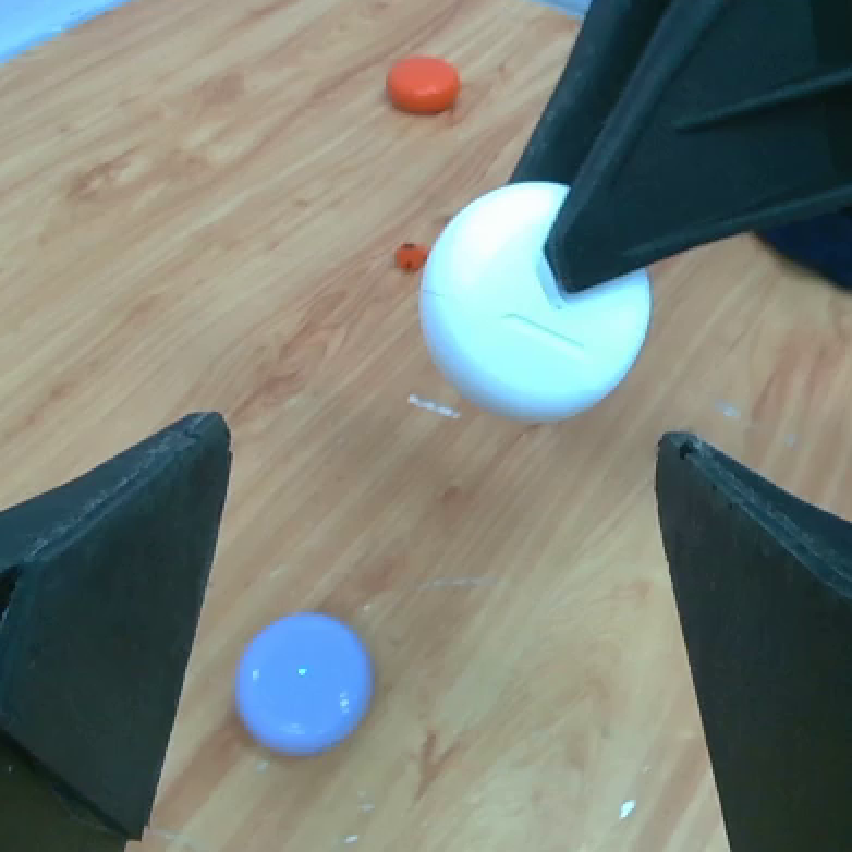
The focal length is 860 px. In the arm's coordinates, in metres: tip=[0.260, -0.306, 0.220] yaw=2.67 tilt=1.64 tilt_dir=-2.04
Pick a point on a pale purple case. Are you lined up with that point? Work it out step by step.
Pale purple case: pixel (301, 685)
Going straight down, the gripper lands at: (425, 792)
Error right in the picture ≈ -0.044 m
Error up in the picture ≈ 0.028 m
Picture right, in the arm's axes = (cos(yaw), sin(yaw)) = (cos(2.67), sin(2.67)) = (-0.891, 0.454)
Picture up, in the arm's axes = (-sin(yaw), cos(yaw)) = (-0.454, -0.891)
Move = error right * picture right + error up * picture up = -0.044 * (-0.891, 0.454) + 0.028 * (-0.454, -0.891) = (0.026, -0.045) m
New position = tip + move = (0.260, -0.306) + (0.026, -0.045) = (0.286, -0.351) m
Distance to move = sqrt(0.026^2 + (-0.045)^2) = 0.052 m
Lined up (within 0.02 m)? 0.052 >= 0.02, so no
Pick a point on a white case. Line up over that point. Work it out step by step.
White case: pixel (534, 303)
Going straight down, the gripper lands at: (425, 792)
Error right in the picture ≈ 0.018 m
Error up in the picture ≈ 0.028 m
Picture right, in the arm's axes = (cos(yaw), sin(yaw)) = (cos(2.67), sin(2.67)) = (-0.891, 0.454)
Picture up, in the arm's axes = (-sin(yaw), cos(yaw)) = (-0.454, -0.891)
Move = error right * picture right + error up * picture up = 0.018 * (-0.891, 0.454) + 0.028 * (-0.454, -0.891) = (-0.029, -0.017) m
New position = tip + move = (0.260, -0.306) + (-0.029, -0.017) = (0.231, -0.323) m
Distance to move = sqrt((-0.029)^2 + (-0.017)^2) = 0.034 m
Lined up already (within 0.02 m)? 0.034 >= 0.02, so no
